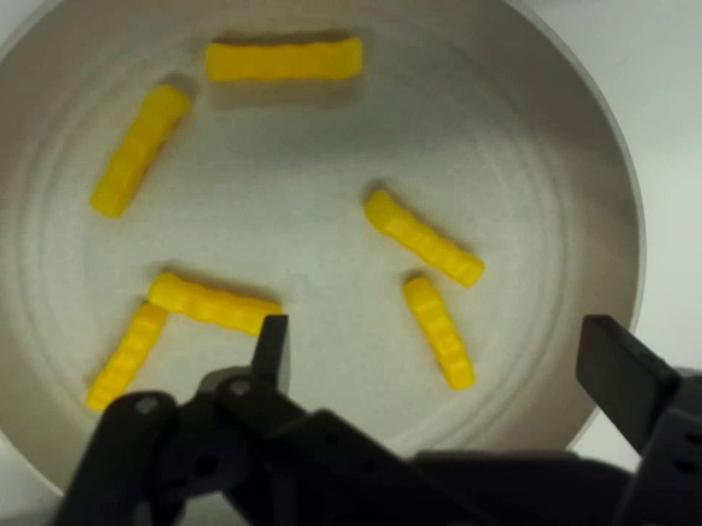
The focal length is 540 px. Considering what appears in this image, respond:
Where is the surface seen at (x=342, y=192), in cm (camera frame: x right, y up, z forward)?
(-0.3, 2.7, 20.4)

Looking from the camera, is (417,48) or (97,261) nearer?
(417,48)

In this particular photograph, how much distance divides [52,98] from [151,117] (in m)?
0.032

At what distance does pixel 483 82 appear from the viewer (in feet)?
0.616

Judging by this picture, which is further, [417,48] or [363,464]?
[417,48]

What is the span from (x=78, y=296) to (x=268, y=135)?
0.337ft

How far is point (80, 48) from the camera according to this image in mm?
170

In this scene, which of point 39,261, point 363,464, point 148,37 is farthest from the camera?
point 39,261

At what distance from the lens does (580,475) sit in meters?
0.093

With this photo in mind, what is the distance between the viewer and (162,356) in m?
0.227

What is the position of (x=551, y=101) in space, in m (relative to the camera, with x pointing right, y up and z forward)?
(0.066, 0.054, 0.181)

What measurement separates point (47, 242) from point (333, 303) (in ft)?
0.377

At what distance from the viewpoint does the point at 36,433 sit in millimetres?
212

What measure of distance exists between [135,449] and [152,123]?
0.415 feet

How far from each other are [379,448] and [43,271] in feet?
0.575

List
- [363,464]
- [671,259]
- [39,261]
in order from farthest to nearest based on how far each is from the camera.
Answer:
[671,259] > [39,261] > [363,464]

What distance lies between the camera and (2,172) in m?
0.181

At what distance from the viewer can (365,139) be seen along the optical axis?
197 millimetres

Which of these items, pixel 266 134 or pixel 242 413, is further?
pixel 266 134

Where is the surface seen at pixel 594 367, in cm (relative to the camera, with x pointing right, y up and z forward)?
(6.8, -2.9, 15.3)

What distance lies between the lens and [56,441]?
21.6 centimetres

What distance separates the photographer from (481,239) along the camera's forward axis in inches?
8.43

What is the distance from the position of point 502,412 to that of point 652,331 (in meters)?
0.075
